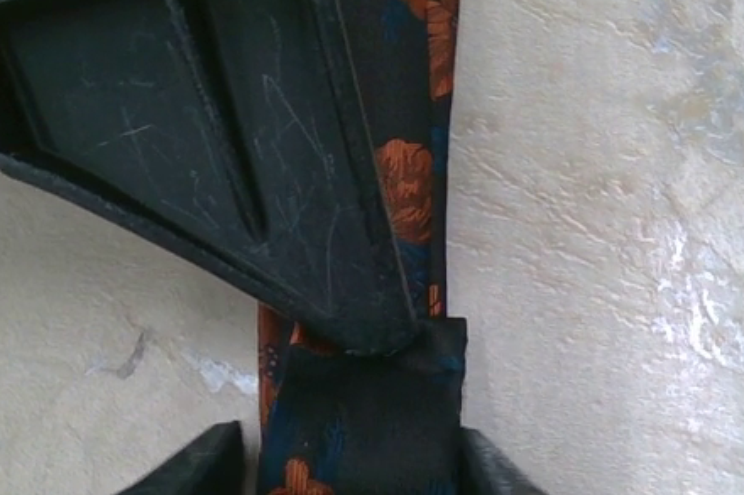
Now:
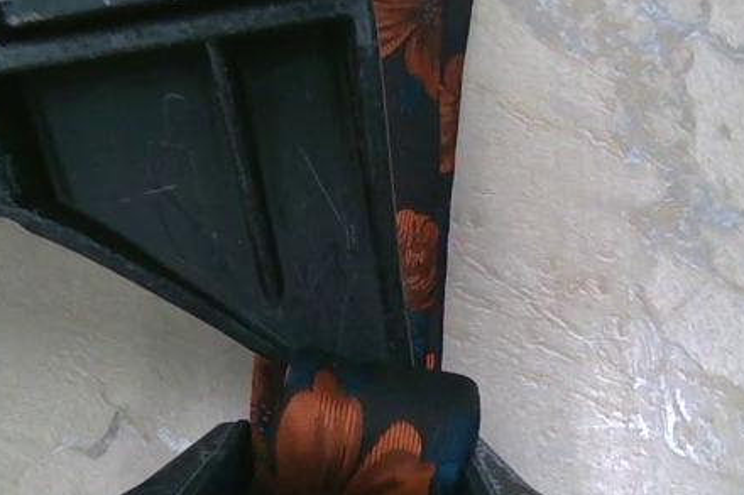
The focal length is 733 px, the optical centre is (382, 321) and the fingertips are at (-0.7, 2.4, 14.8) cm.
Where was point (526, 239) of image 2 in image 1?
[544, 141]
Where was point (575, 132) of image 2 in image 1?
[598, 24]
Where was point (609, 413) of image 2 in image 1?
[631, 317]
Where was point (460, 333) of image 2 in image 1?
[476, 242]
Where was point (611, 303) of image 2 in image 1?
[634, 203]
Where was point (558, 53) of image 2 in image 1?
out of view
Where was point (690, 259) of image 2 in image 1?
[722, 152]
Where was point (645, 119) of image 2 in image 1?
[674, 3]
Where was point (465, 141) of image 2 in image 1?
[478, 42]
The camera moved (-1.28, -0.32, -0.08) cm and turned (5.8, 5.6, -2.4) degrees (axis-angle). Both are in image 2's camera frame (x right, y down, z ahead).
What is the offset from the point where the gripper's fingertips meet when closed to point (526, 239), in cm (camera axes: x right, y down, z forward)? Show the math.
Same point in image 1: (544, 141)
Lens distortion: small
Without the rotation = (544, 141) rotated by (-5.8, -5.6, 2.4) degrees = (473, 226)
Disparity in x = 473 - 526 = -53 px
Pixels from centre = 473 - 382 = 91 px
Depth = (focal length × move right - pixels from centre × move ahead) / disparity = (733 × (-1.28) - 91 × (-0.08)) / (-53) = (-938.24 - (-7.28)) / (-53) = -930.96 / (-53) = 17.6 cm
Right of the camera = (x - centre x) × depth / focal length = (526 - 382) × 17.6 / 733 = 3.5 cm
Down from the camera = (y - centre y) × depth / focal length = (239 - 321) × 17.6 / 733 = -2.0 cm
Offset = (right, down, depth) - fingertips = (3.5, -2.0, 17.6) - (-0.7, 2.4, 14.8) = (4.2, -4.4, 2.8) cm
Between the fingers? no
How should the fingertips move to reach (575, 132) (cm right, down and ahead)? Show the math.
Same point in image 1: (598, 24)
Lens distortion: small
Without the rotation = (598, 24) rotated by (-5.8, -5.6, 2.4) degrees = (526, 120)
Disparity in x = 526 - 575 = -49 px
Pixels from centre = 526 - 382 = 144 px
Depth = (focal length × move right - pixels from centre × move ahead) / disparity = (733 × (-1.28) - 144 × (-0.08)) / (-49) = (-938.24 - (-11.52)) / (-49) = -926.72 / (-49) = 18.9 cm
Right of the camera = (x - centre x) × depth / focal length = (575 - 382) × 18.9 / 733 = 5.0 cm
Down from the camera = (y - centre y) × depth / focal length = (132 - 321) × 18.9 / 733 = -4.9 cm
Offset = (right, down, depth) - fingertips = (5.0, -4.9, 18.9) - (-0.7, 2.4, 14.8) = (5.7, -7.3, 4.1) cm
Between the fingers? no
